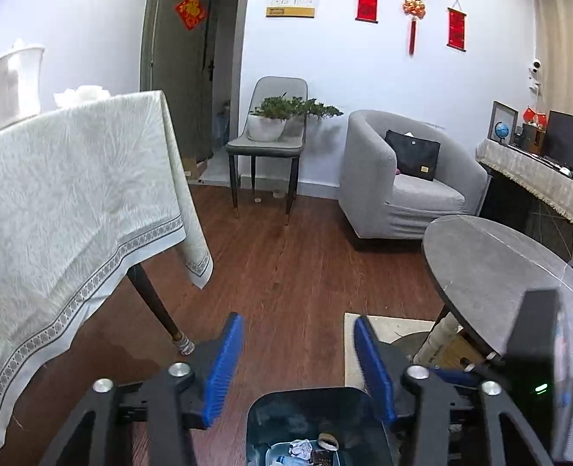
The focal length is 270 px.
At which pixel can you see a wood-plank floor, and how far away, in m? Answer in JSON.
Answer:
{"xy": [289, 277], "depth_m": 1.096}

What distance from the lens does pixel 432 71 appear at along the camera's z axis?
1.31m

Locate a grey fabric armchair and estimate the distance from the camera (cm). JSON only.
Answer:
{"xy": [402, 181], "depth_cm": 119.5}

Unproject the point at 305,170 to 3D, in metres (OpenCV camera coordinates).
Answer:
(0.130, -0.437, 1.821)

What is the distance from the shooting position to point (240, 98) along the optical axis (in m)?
1.64

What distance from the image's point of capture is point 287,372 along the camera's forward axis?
2.310ft

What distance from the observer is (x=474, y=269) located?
0.32 meters

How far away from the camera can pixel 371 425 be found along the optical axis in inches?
14.11

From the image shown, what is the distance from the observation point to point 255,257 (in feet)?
3.94

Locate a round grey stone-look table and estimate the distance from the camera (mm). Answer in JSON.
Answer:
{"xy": [504, 277], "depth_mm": 307}

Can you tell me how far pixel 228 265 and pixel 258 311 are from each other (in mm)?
304

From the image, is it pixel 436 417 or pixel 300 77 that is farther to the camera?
pixel 300 77

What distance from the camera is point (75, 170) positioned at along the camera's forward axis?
252 mm

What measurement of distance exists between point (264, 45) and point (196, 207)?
3.864ft

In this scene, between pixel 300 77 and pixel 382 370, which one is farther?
pixel 300 77

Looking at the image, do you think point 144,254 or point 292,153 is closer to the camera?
point 144,254

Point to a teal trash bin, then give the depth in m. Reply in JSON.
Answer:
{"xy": [320, 449], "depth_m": 0.474}

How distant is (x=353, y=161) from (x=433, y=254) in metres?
0.98

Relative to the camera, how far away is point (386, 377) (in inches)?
2.98

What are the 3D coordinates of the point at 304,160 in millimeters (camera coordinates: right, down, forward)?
(122, -501, 1789)

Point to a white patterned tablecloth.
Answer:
[61,207]

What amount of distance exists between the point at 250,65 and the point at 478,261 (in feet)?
5.71
